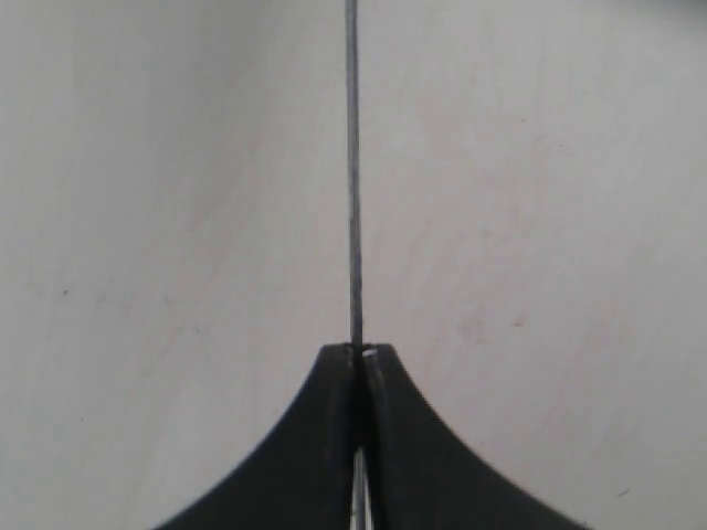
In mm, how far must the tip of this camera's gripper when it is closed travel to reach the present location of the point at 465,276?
71

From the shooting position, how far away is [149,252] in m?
0.21

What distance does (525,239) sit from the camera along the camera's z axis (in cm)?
17.0

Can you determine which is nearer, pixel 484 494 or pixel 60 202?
pixel 484 494

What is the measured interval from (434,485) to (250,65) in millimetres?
153

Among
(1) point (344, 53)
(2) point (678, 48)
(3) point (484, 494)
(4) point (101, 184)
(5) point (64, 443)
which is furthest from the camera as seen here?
(5) point (64, 443)

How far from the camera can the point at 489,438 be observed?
0.613ft

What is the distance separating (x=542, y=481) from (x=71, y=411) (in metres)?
0.19

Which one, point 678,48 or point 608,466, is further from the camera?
point 608,466

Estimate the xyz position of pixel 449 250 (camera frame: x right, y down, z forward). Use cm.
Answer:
(3.2, 0.3, 17.8)

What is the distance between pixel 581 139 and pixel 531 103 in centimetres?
1.8

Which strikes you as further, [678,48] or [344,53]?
[344,53]

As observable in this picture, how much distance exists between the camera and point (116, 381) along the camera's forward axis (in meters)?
0.23

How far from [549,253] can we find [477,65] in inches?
2.42

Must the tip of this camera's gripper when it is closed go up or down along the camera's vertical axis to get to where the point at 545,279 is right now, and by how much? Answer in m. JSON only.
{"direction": "up", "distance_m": 0.019}

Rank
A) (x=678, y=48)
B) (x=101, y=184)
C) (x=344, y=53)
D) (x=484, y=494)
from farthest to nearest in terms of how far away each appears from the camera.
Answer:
1. (x=101, y=184)
2. (x=344, y=53)
3. (x=678, y=48)
4. (x=484, y=494)

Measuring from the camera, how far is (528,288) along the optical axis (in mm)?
173

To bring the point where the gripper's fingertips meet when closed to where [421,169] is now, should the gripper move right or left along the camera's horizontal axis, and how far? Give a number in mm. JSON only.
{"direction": "right", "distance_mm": 21}

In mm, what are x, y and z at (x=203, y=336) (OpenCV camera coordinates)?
(-57, 37, 211)

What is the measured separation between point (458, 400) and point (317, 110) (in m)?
0.11

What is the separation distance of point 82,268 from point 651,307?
206mm

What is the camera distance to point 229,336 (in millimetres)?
208

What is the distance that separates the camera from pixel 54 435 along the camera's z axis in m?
0.24

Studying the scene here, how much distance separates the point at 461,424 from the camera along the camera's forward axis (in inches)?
7.43

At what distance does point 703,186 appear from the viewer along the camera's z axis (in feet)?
0.51

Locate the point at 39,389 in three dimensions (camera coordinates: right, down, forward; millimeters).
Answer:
(-137, 65, 241)

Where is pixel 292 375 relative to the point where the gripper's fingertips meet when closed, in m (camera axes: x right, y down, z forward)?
(-0.024, 0.019, 0.084)
